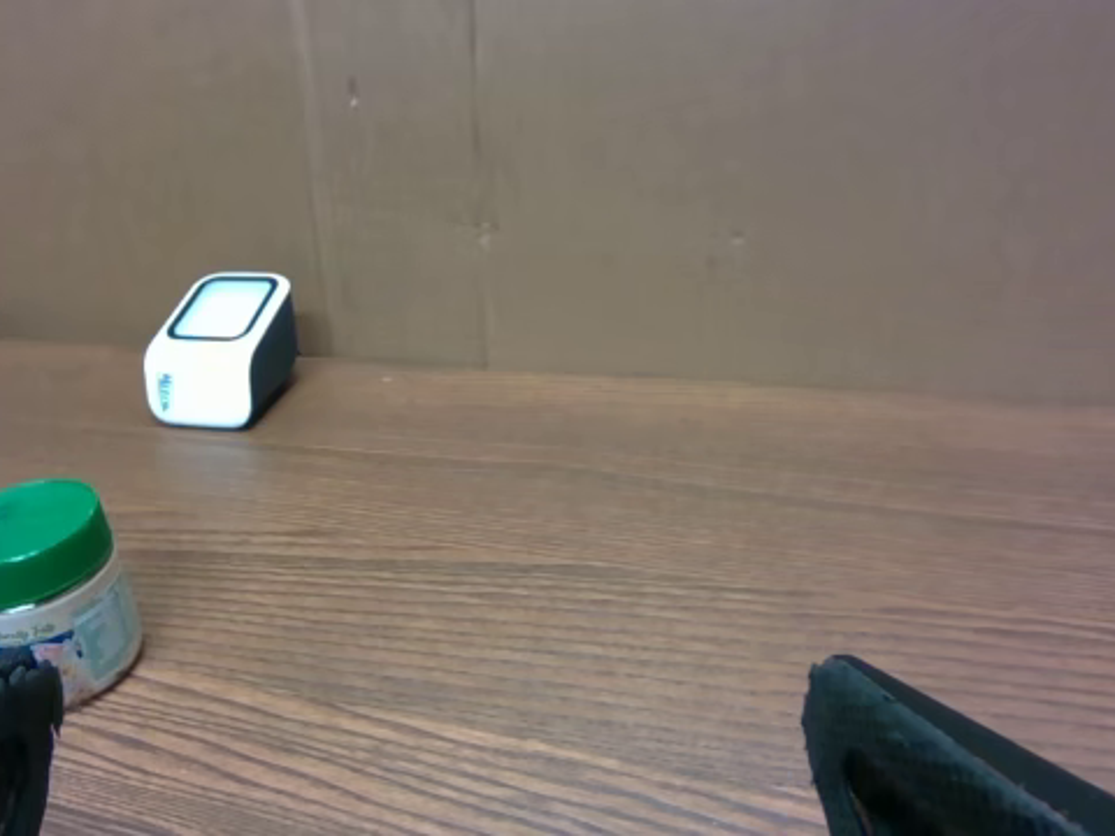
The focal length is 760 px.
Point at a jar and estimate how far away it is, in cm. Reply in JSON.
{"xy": [26, 560], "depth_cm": 29.8}
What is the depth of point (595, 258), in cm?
58.9
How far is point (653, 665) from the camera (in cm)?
33.7
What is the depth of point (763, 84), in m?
0.503
